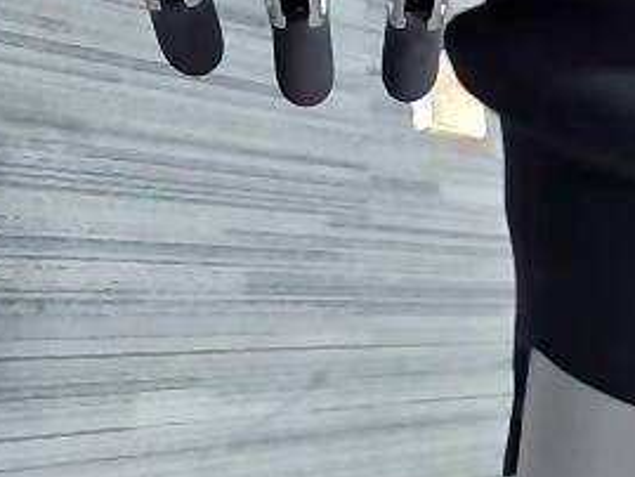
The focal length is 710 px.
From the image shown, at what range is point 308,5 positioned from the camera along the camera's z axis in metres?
0.17

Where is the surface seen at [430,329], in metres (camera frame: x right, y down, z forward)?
(0.128, 0.101, 0.794)

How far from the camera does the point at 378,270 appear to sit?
0.77 m

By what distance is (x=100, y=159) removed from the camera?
0.64 m

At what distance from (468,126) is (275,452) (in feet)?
1.36

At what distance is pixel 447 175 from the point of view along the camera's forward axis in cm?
80.8

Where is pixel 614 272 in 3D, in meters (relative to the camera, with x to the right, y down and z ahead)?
(0.027, 0.003, 0.061)

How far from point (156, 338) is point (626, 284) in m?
0.63

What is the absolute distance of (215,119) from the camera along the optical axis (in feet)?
2.23

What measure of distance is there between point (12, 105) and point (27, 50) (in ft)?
0.15

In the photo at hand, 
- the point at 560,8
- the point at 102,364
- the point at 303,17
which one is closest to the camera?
the point at 560,8

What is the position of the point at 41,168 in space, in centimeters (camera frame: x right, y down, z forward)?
(-21.7, -5.8, 61.8)

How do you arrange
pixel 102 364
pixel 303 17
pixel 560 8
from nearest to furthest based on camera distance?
1. pixel 560 8
2. pixel 303 17
3. pixel 102 364

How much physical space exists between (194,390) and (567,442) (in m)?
0.63

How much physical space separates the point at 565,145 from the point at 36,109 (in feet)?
2.03

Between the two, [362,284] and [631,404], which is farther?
[362,284]

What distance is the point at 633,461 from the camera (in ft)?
0.23

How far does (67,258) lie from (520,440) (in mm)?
580

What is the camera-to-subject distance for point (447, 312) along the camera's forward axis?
805 millimetres

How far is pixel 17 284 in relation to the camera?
0.61m

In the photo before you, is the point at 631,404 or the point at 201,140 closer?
the point at 631,404

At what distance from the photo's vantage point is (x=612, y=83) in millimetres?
51

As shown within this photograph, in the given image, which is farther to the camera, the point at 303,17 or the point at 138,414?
the point at 138,414
